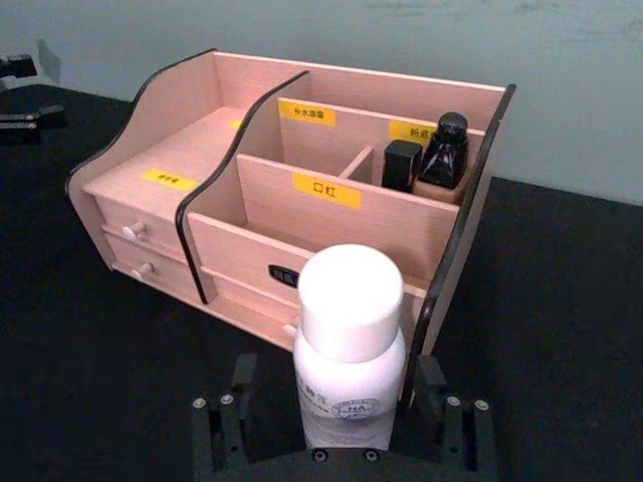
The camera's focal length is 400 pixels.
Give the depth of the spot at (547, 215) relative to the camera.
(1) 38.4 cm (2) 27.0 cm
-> 1
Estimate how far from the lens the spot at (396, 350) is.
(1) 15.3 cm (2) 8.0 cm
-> 1
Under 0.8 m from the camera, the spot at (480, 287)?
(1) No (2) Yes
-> 2
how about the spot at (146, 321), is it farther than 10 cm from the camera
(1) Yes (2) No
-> 1
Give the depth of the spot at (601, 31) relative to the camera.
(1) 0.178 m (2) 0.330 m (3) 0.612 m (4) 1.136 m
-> 2
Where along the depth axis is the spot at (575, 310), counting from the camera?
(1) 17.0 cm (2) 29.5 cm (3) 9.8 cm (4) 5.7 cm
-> 2
